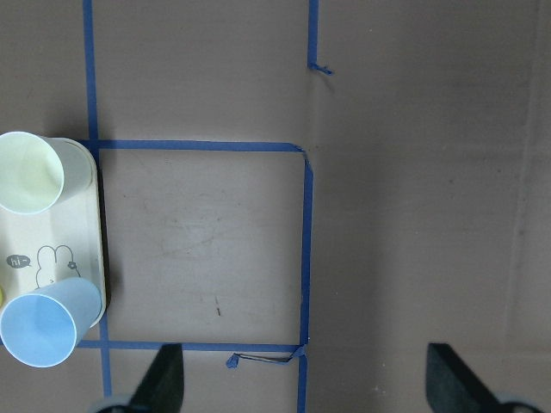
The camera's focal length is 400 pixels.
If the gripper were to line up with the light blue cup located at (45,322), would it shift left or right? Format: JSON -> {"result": "left"}
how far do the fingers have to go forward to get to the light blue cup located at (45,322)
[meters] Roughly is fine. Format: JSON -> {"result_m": 0.27}
